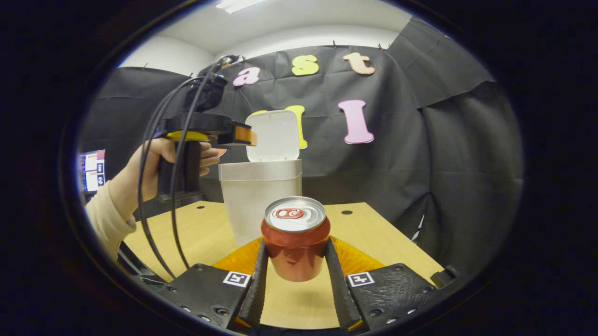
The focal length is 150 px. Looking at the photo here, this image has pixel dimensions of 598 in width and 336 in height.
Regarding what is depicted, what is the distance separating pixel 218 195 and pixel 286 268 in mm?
990

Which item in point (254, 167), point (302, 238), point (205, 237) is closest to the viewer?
point (302, 238)

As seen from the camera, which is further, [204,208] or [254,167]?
[204,208]

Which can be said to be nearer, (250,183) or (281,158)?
(250,183)

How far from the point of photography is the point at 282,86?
2.740 feet

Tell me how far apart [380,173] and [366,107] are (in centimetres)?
43.6

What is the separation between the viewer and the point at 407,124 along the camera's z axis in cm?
66.1

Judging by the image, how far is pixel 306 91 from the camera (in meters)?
0.813

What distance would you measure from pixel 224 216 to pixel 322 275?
586 mm

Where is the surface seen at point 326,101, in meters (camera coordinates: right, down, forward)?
(0.160, -0.489, 0.792)

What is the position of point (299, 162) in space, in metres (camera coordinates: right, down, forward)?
(-0.002, -0.031, 0.401)

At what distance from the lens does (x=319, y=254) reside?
110mm

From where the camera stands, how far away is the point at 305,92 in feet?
2.670

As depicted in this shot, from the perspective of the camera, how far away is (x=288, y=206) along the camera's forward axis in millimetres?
124

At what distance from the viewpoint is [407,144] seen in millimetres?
677

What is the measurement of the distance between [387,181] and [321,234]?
31.51 inches

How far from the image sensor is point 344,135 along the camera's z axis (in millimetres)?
766
